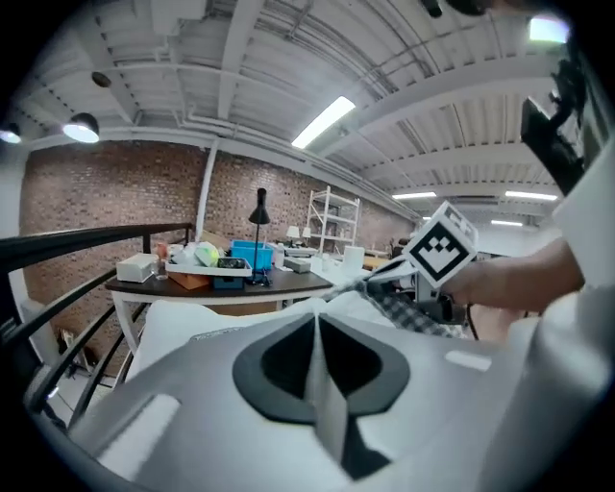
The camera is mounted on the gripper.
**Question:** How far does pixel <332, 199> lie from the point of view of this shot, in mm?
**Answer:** 3027 mm

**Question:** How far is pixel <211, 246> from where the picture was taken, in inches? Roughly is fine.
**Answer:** 25 in

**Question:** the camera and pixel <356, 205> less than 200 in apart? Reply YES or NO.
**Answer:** YES

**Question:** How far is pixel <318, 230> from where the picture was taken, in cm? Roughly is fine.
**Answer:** 341 cm

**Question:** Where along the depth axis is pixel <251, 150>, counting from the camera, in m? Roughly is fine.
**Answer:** 2.43 m

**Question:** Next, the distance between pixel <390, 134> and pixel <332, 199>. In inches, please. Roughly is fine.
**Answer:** 66 in

